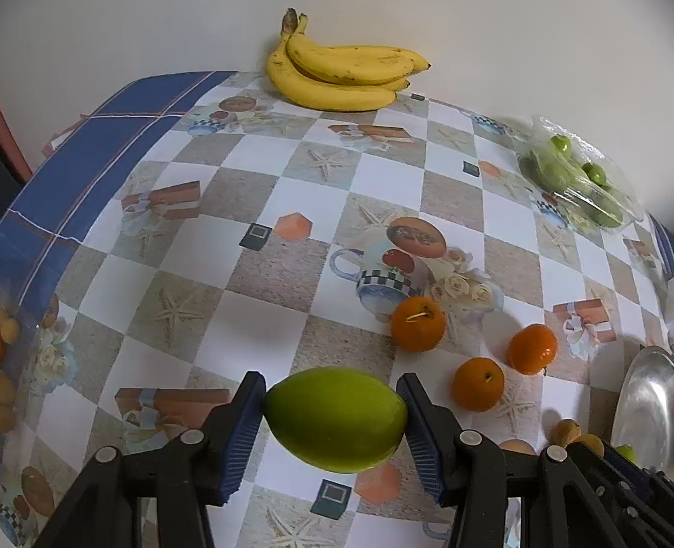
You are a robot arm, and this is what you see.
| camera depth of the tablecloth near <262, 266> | 9.1 inches. |
